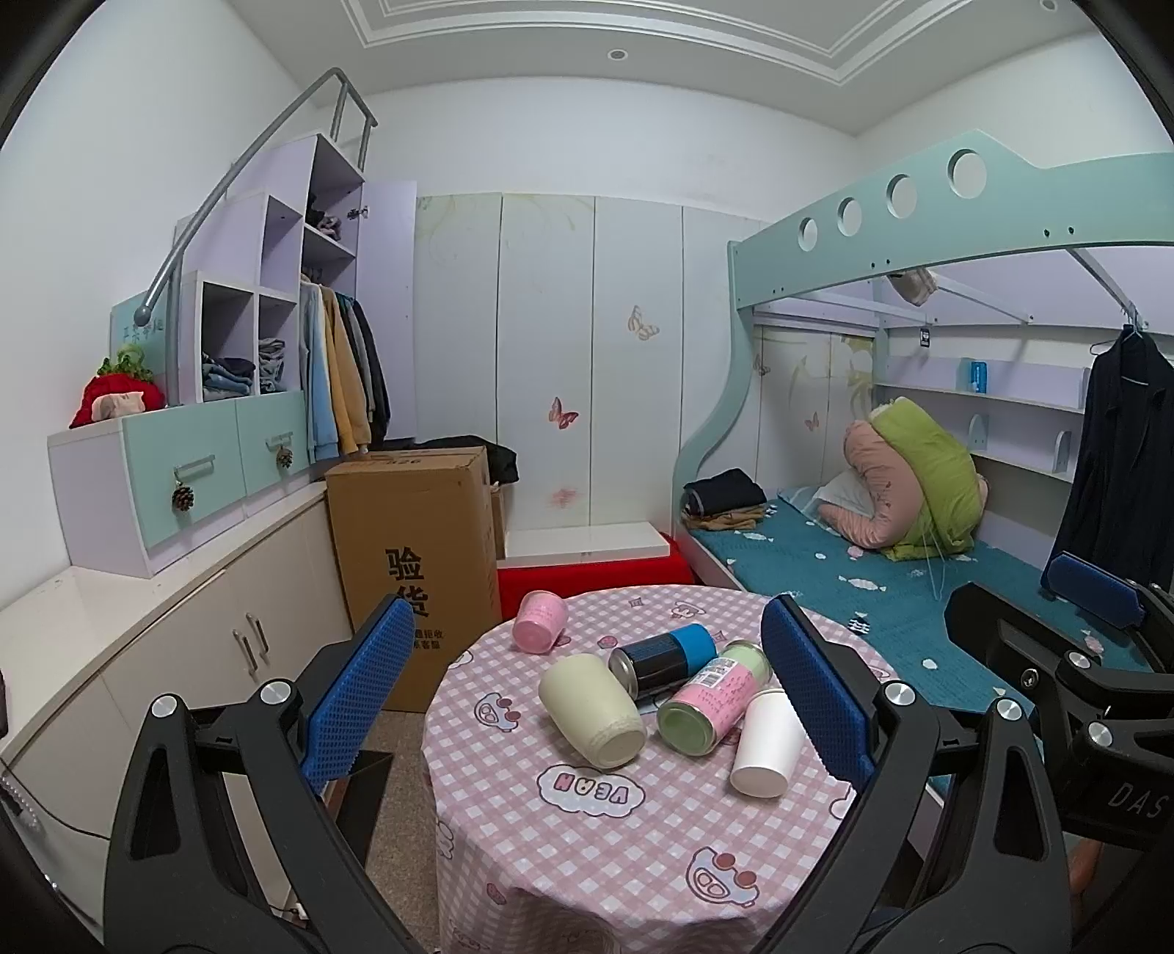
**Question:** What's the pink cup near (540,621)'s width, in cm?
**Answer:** 6.2

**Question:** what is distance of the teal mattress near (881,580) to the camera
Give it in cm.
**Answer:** 121.3

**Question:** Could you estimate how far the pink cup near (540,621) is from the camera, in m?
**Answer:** 0.549

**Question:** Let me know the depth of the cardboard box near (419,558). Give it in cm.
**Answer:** 116.8

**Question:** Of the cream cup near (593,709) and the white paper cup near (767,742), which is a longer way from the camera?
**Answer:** cream cup

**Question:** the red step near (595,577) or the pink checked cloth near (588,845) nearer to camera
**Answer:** pink checked cloth

